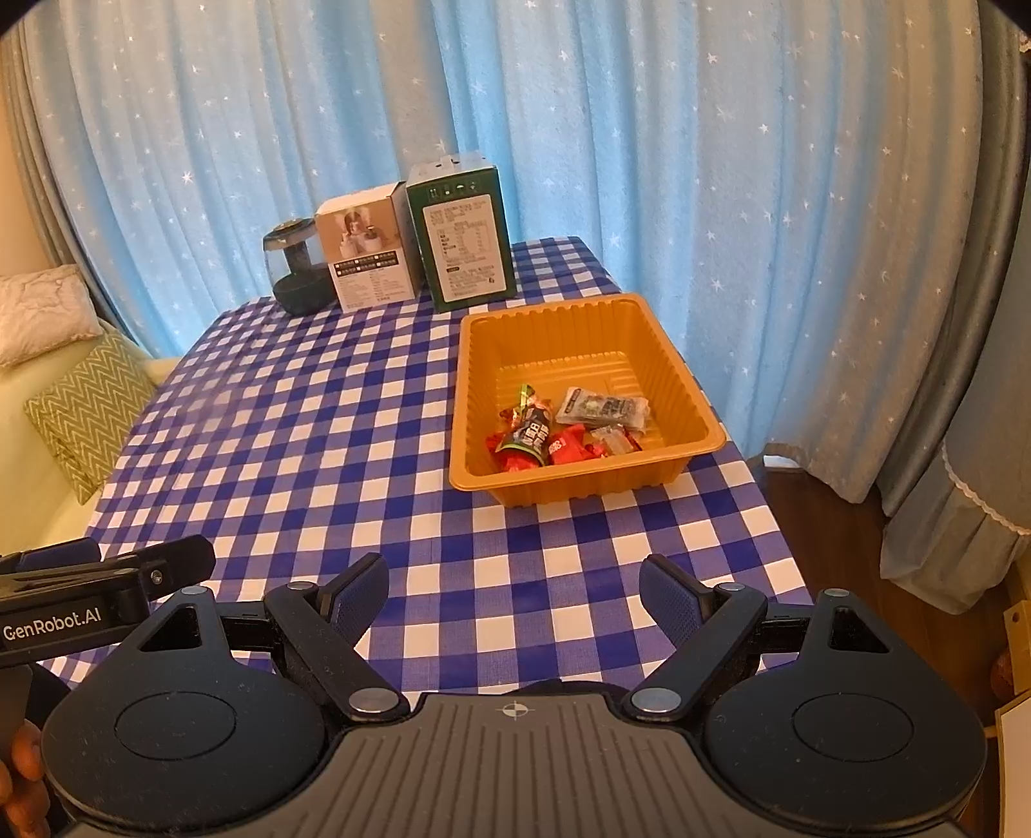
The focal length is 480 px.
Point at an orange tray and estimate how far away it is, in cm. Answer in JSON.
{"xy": [606, 344], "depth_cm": 56.2}
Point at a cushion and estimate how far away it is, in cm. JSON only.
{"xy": [120, 385], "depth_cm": 109.2}
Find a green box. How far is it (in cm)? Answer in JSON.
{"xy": [452, 193], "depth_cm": 58.7}
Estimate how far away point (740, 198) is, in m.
0.777
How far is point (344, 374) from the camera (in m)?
0.621
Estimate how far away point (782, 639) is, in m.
0.080
